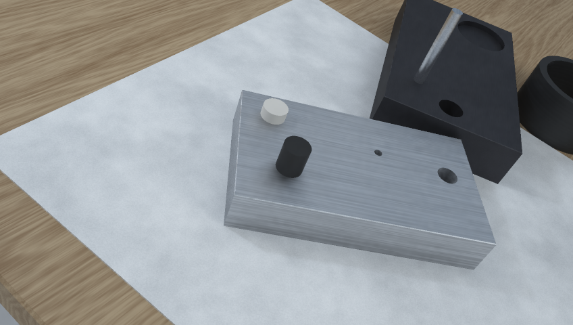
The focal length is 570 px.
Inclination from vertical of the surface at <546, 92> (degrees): 0
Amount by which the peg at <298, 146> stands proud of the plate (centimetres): 2
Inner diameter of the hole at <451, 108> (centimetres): 2
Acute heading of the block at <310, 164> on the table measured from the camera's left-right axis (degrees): 1
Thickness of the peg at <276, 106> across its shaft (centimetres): 2
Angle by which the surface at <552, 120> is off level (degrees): 90
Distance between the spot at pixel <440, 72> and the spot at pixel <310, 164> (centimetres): 19
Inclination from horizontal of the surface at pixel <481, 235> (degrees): 0
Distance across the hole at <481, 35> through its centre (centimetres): 5
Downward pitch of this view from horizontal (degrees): 42
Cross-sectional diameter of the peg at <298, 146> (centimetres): 2
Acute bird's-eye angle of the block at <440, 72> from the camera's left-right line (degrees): 75
